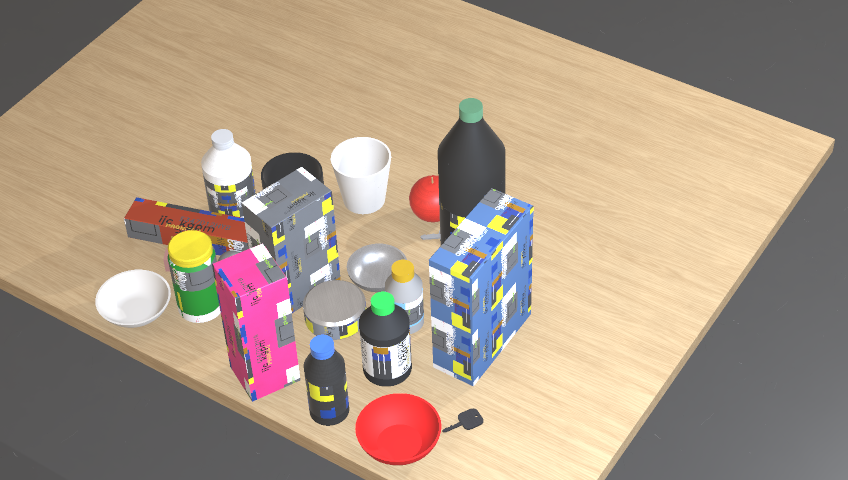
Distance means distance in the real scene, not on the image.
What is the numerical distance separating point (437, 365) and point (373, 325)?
12.6 centimetres

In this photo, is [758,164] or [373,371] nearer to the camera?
[373,371]

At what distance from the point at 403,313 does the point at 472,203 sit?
6.65 inches

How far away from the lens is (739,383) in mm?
3098

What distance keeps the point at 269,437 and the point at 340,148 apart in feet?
2.798

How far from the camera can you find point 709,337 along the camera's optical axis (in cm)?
318.0

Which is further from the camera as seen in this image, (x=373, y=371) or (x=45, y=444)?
(x=45, y=444)

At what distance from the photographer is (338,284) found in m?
2.245

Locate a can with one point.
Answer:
(334, 309)

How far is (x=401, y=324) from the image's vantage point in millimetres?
2103

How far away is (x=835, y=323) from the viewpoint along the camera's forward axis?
3195 mm

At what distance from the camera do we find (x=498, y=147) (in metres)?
2.113

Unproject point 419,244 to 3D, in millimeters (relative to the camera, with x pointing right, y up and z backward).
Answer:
(-6, -6, -2342)

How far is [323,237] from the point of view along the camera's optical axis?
7.256 ft

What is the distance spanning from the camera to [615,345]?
2199 mm

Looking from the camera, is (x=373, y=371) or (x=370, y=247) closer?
(x=373, y=371)

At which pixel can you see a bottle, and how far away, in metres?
(385, 341), 2.097 metres

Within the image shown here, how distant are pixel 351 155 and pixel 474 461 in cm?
53.9

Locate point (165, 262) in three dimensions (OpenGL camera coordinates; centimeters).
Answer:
(-36.2, -3.2, -230.8)
